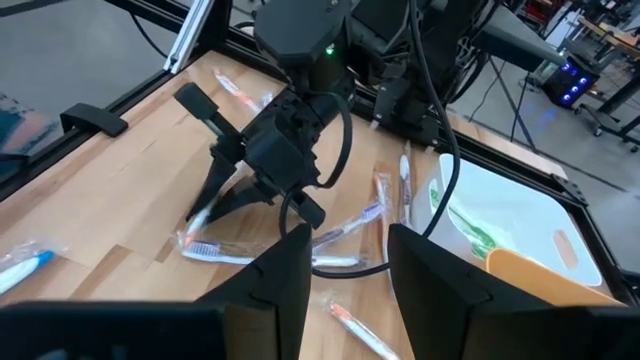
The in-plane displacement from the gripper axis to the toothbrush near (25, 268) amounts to 23.0 cm to the left and 8.9 cm down.
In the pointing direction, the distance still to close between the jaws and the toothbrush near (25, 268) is 10.5 cm.
